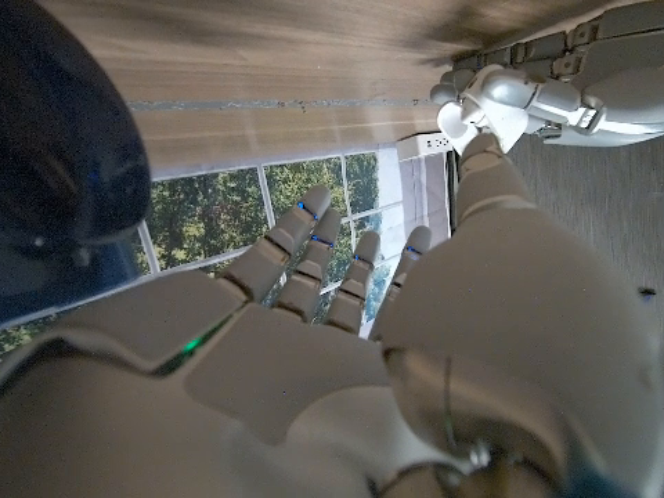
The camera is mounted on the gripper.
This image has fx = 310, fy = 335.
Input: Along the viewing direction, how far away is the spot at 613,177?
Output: 1.396 m.
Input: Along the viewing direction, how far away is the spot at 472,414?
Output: 0.048 m.
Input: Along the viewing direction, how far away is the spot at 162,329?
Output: 0.067 m.
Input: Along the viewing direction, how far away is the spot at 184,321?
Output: 0.070 m.
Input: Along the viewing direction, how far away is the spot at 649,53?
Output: 0.184 m.
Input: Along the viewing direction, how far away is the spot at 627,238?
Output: 1.407 m.
